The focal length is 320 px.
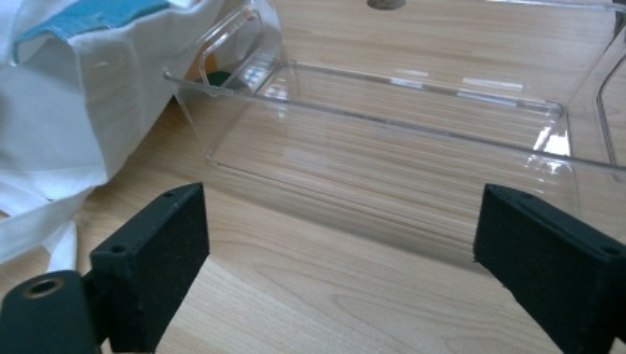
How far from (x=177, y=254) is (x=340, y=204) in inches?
5.81

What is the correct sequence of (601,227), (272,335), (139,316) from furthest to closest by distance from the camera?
(601,227) → (272,335) → (139,316)

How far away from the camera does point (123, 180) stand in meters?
0.244

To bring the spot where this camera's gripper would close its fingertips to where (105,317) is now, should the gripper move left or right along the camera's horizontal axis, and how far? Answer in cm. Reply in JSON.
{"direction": "left", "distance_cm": 4.8}

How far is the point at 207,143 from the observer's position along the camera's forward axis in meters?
0.236

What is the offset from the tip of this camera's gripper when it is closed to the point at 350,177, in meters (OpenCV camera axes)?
(0.018, -0.006, 0.117)

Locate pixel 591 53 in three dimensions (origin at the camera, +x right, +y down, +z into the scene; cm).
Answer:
(26.8, -11.8, 30.7)

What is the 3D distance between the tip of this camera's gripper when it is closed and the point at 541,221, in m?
0.059

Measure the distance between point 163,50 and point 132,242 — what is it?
0.539ft

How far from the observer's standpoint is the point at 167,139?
10.67 inches

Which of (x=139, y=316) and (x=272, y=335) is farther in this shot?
(x=272, y=335)

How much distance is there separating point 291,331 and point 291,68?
0.251 meters

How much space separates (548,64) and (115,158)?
0.376 meters

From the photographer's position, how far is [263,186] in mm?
230

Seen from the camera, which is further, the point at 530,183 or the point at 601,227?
the point at 530,183

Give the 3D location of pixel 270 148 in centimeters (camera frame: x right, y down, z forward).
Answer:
(-3.3, -2.2, 25.4)

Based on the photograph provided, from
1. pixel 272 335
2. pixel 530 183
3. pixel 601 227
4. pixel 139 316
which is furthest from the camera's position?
pixel 530 183

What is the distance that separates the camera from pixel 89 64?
0.158 meters

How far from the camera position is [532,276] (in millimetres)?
76

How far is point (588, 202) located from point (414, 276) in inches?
4.90

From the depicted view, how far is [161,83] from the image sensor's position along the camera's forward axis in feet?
0.671

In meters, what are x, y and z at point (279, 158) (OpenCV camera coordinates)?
(-0.025, -0.014, 0.247)

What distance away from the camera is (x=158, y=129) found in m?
0.279

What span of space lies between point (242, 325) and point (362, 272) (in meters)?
0.071

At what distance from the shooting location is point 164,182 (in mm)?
240

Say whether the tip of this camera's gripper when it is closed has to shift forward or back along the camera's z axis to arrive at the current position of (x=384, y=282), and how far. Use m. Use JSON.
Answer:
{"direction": "forward", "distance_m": 0.066}

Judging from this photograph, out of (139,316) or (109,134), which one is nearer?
(139,316)
